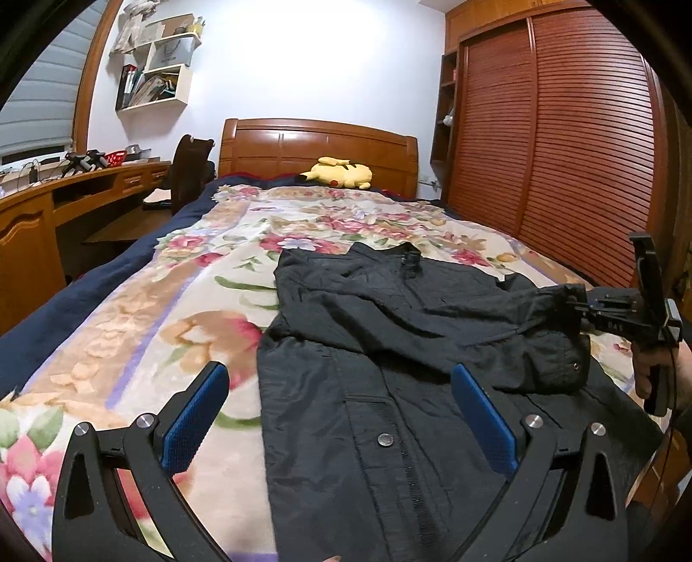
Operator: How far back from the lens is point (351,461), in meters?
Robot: 0.179 m.
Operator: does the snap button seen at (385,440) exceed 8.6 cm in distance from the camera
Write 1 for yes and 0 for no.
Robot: 1
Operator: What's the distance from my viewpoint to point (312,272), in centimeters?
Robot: 42.8 cm.
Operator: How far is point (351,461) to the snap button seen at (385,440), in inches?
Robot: 1.4 in.
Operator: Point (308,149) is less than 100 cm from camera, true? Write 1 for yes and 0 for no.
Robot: 0
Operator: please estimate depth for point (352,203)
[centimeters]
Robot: 131.1 cm.
